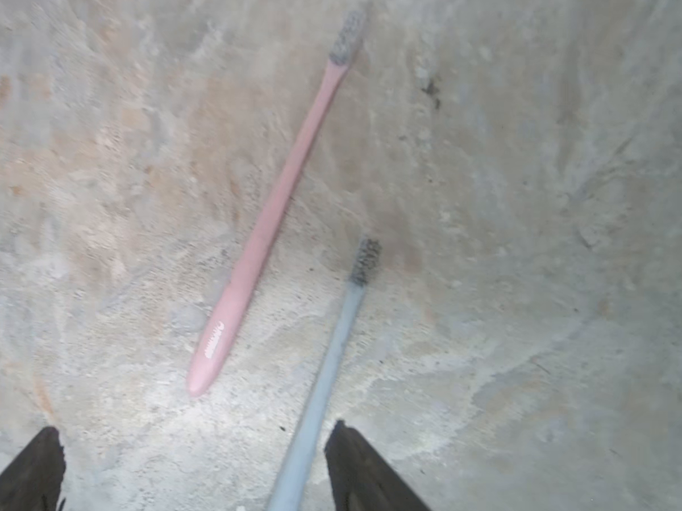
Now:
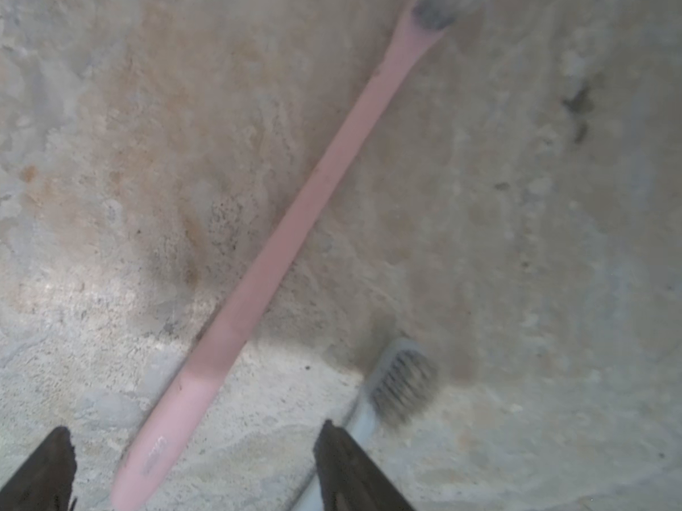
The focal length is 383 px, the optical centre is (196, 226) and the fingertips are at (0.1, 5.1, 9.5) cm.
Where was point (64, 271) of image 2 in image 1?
[163, 223]
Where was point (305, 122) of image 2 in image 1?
[290, 121]
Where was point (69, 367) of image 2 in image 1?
[163, 288]
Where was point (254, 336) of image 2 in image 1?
[275, 251]
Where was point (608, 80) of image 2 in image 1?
[442, 77]
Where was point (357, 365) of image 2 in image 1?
[342, 263]
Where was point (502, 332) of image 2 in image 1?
[430, 227]
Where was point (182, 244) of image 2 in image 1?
[229, 197]
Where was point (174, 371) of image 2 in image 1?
[226, 284]
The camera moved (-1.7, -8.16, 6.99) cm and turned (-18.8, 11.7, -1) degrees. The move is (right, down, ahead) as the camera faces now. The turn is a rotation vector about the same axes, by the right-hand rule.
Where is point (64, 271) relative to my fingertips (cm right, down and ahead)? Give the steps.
Same point in image 1: (163, 223)
Lens distortion: small
Without the rotation = (163, 223) rotated by (18.8, -11.7, 1) degrees = (78, 87)
Disparity in y = 87 - 271 = -184 px
Pixels from centre = 87 - 226 = -139 px
Depth = (focal length × move down - pixels from centre × move ahead) / disparity = (383 × (-8.16) - (-139) × 6.99) / (-184) = (-3125.28 - (-971.61)) / (-184) = -2153.67 / (-184) = 11.7 cm
Right of the camera = (x - centre x) × depth / focal length = (64 - 196) × 11.7 / 383 = -4.0 cm
Down from the camera = (y - centre y) × depth / focal length = (271 - 226) × 11.7 / 383 = 1.4 cm
Offset = (right, down, depth) - fingertips = (-4.0, 1.4, 11.7) - (0.1, 5.1, 9.5) = (-4.1, -3.7, 2.2) cm
Would the fingertips close on that exact spot? no
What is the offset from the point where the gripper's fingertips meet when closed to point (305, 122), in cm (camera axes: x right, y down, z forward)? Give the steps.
Same point in image 1: (290, 121)
Lens distortion: small
Without the rotation = (290, 121) rotated by (18.8, -11.7, 1) degrees = (221, -26)
Disparity in y = -26 - 122 = -148 px
Pixels from centre = -26 - 226 = -252 px
Depth = (focal length × move down - pixels from centre × move ahead) / disparity = (383 × (-8.16) - (-252) × 6.99) / (-148) = (-3125.28 - (-1761.48)) / (-148) = -1363.8 / (-148) = 9.2 cm
Right of the camera ≈ 2.7 cm
Down from the camera ≈ -2.3 cm
Offset = (right, down, depth) - fingertips = (2.7, -2.3, 9.2) - (0.1, 5.1, 9.5) = (2.6, -7.4, -0.3) cm
Would the fingertips close on that exact spot? no
